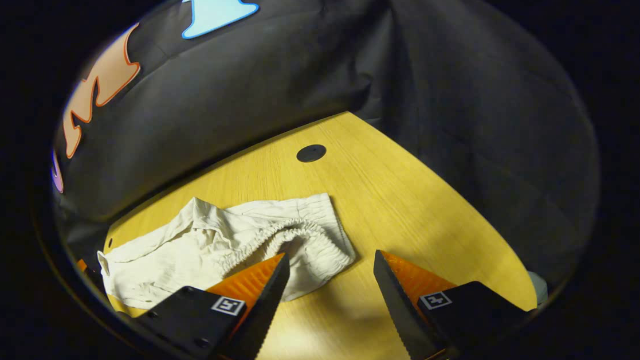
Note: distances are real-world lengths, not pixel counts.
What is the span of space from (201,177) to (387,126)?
0.513m

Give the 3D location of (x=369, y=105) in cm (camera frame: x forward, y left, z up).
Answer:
(43.3, -12.7, 22.0)

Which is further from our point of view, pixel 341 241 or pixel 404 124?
pixel 404 124

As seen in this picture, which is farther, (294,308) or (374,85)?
(374,85)

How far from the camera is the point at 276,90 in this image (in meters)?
0.326

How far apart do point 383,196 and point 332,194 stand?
0.064m

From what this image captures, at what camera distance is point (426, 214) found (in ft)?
0.568

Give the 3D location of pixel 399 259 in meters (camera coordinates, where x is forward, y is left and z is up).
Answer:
(0.118, -0.059, -0.068)

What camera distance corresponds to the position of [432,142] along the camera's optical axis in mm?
495

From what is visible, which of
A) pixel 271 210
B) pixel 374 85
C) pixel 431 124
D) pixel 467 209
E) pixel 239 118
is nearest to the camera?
pixel 467 209

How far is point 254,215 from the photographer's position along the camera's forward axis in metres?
0.224

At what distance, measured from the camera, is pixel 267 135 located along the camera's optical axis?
1.307 feet

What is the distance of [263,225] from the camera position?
0.202 meters

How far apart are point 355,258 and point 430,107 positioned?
512 mm

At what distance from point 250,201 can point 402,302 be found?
0.802 ft

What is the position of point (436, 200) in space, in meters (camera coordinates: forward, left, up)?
(0.181, -0.135, -0.027)

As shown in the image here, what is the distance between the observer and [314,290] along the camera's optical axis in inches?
5.56

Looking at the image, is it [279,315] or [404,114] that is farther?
[404,114]

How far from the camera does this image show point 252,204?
0.241m

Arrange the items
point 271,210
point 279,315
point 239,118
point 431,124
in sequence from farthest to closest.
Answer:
1. point 431,124
2. point 239,118
3. point 271,210
4. point 279,315

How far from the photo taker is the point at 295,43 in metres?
0.269

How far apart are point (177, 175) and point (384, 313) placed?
504mm

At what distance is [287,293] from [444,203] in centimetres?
19.8
